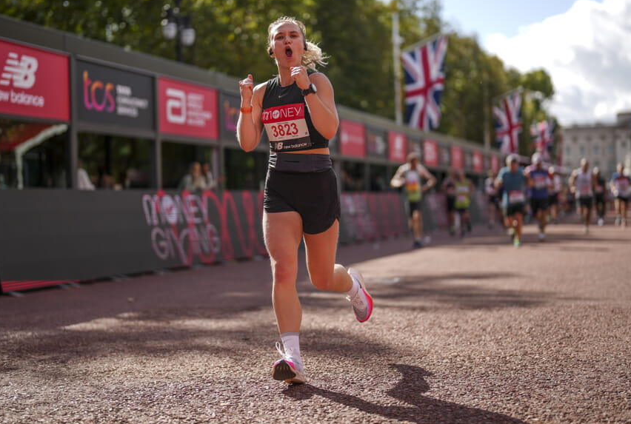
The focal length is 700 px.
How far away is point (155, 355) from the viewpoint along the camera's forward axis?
5.00 m

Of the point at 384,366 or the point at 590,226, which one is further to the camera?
the point at 590,226

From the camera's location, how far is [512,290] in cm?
805

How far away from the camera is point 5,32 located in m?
9.74

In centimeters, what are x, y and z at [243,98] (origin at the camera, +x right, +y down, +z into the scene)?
(-42, -66, 408)

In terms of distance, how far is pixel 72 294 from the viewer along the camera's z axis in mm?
8989

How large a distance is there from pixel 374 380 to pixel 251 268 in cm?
833

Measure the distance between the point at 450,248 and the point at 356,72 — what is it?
78.8 ft

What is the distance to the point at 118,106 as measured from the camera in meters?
12.1

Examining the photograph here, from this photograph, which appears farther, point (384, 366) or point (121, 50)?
point (121, 50)

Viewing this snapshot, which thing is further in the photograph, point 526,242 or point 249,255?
point 526,242

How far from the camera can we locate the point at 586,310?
638cm

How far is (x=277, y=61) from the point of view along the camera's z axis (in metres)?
4.23

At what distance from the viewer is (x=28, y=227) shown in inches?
360

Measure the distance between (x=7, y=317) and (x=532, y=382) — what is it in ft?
17.7

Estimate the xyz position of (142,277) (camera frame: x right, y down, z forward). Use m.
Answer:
(-2.72, 1.04, 10.98)

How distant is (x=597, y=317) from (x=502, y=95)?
57821 millimetres

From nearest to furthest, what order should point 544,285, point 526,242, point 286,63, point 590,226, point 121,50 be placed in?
point 286,63 → point 544,285 → point 121,50 → point 526,242 → point 590,226

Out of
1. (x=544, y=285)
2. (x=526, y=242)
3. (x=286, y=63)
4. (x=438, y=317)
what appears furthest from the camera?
(x=526, y=242)

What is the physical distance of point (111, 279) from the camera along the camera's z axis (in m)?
10.7

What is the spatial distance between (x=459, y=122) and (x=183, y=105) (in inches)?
1940

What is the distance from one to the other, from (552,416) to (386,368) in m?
1.26

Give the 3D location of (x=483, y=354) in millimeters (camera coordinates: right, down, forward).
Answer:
(1125, 953, 4670)
